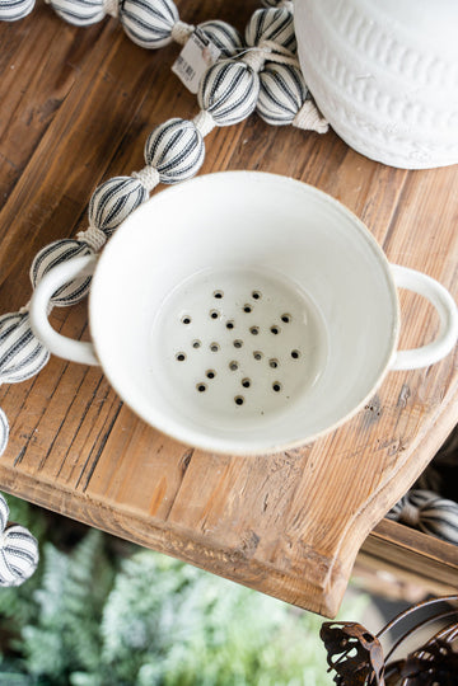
The colander handle at pixel (42, 311) lies at roughly 20 inches from the camera.
Between the colander handle at pixel (42, 311) and the colander interior at pixel (243, 313), the distance is 6 inches.
The camera sees the black and white striped bead at pixel (229, 92) at a depth of 23 inches.
The image puts point (225, 147) at a depth of 24 inches.
From where the picture was taken, the colander interior at pixel (243, 313) is about 24 inches away.
As far as I can tell, point (305, 286) is 23 inches from the camera.
The distance from the camera to point (61, 188) comes out to 24 inches.
Between point (369, 428) and point (225, 147), the distance is 8 inches.
